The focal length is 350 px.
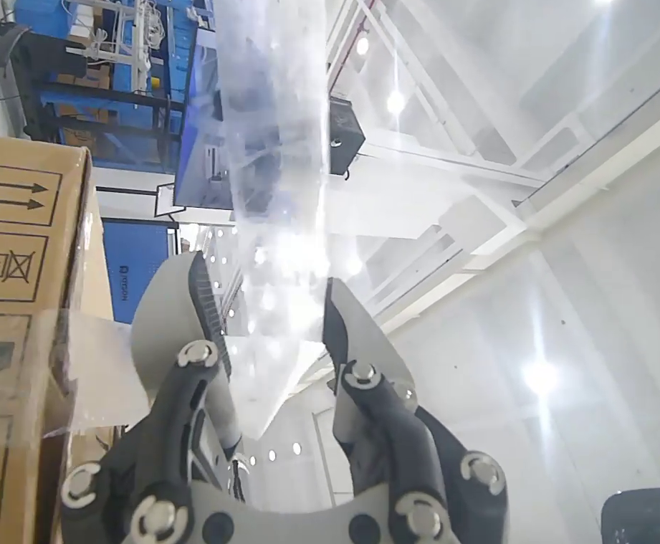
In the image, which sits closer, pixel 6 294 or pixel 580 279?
pixel 6 294

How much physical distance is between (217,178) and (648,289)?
16.475ft

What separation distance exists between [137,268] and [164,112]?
1.637 meters

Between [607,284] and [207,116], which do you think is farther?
[607,284]

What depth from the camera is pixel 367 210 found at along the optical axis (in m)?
4.282

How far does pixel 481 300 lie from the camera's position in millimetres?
5639

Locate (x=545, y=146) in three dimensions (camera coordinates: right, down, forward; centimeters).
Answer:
(284.3, -165.4, 478.0)

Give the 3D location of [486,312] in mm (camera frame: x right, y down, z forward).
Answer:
(2438, 642, 5569)

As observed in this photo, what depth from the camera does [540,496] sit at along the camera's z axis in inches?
180.04

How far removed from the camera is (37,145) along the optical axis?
15.6cm

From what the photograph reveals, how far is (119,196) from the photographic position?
321.2 centimetres

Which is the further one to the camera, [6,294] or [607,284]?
[607,284]

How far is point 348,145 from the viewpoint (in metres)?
3.676

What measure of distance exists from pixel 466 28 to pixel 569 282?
3684 mm

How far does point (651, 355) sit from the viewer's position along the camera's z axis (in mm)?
4146

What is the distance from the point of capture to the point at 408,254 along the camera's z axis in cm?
563.2

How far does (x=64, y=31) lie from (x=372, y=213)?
3346mm
